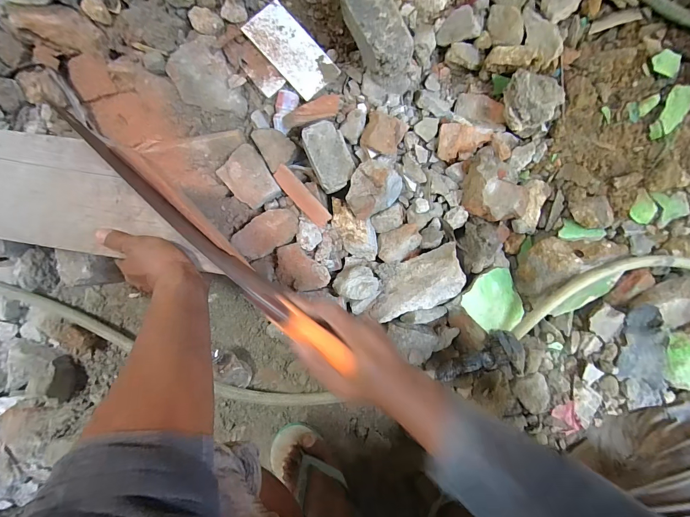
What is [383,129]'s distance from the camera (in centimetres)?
59.9

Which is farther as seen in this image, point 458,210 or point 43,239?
point 458,210

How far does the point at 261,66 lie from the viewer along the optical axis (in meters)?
0.61

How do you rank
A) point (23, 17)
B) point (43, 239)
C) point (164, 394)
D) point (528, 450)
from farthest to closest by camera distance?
point (23, 17) > point (43, 239) > point (528, 450) > point (164, 394)

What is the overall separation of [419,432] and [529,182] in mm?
535

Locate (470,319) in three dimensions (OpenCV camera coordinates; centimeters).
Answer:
(23.0, 11.3, 61.0)

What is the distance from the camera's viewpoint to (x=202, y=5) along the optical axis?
1.993ft

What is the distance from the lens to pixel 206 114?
0.61 metres

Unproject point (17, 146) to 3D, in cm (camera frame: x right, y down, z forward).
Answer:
(-43.0, -14.7, 43.5)

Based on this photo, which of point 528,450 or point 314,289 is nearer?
point 528,450

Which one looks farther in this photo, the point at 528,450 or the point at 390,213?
the point at 390,213

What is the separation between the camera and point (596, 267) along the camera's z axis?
24.05 inches

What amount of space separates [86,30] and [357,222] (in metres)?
0.63

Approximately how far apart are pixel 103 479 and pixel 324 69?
63.9 cm

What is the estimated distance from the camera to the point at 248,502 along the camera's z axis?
1.065ft

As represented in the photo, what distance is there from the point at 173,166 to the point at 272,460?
22.89 inches

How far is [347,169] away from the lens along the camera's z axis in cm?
58.9

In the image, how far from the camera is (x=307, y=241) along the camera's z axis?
59.9 cm

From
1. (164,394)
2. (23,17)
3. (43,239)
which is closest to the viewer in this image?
(164,394)

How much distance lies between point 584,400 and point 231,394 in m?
0.67

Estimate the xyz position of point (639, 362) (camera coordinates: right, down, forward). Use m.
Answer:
(0.570, 0.202, 0.643)

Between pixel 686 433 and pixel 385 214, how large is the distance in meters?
0.48

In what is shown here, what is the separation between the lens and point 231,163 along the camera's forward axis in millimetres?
596
